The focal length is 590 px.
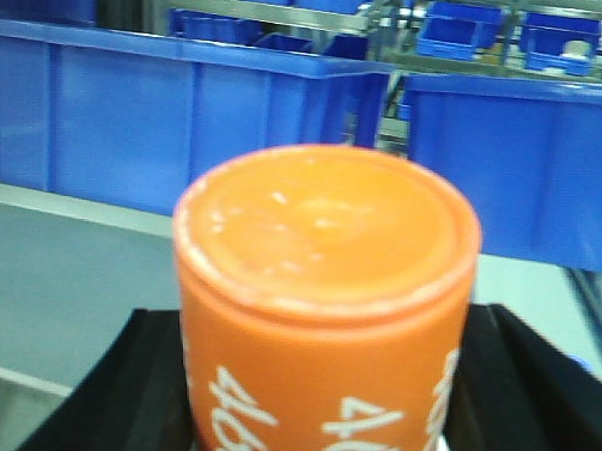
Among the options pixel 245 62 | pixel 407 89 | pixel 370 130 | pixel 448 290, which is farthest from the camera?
pixel 370 130

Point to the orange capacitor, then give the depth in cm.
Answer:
[328,314], 7.1 cm

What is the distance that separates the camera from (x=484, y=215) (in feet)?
1.919

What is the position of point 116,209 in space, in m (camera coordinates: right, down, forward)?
(-0.160, -0.014, 0.518)

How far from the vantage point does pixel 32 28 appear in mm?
487

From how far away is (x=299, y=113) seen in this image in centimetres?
46.3

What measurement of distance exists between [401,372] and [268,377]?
17 millimetres

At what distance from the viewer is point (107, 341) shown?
351mm

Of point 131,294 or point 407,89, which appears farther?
point 407,89

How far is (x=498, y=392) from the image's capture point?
3.52 inches

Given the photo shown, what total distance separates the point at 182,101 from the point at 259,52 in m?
0.081

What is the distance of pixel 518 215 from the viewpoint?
577 mm

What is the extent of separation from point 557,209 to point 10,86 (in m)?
0.513

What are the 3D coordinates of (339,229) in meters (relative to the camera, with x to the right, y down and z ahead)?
(0.006, 0.001, 0.087)

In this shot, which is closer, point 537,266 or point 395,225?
point 395,225

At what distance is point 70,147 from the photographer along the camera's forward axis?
1.710 feet

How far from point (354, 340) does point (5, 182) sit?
55.4 cm

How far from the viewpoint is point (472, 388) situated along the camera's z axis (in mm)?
90
